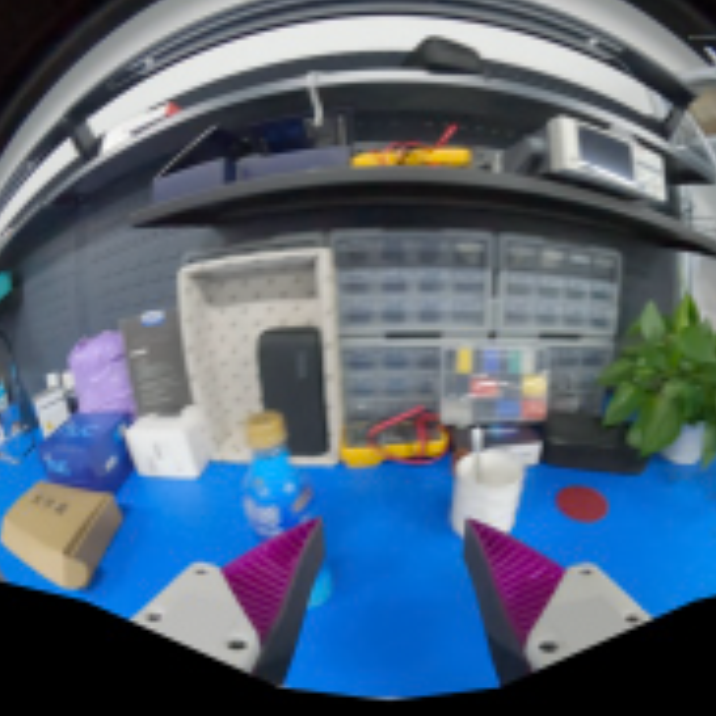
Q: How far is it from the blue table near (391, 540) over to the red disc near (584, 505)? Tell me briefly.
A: Somewhere around 0.298 meters.
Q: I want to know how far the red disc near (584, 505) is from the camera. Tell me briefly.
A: That's 0.399 meters.
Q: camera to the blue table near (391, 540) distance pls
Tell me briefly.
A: The blue table near (391, 540) sits about 0.403 meters away.
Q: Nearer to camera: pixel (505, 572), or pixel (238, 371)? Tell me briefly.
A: Pixel (505, 572) is closer.
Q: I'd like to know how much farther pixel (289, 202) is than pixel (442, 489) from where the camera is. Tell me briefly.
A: 0.075 meters behind.
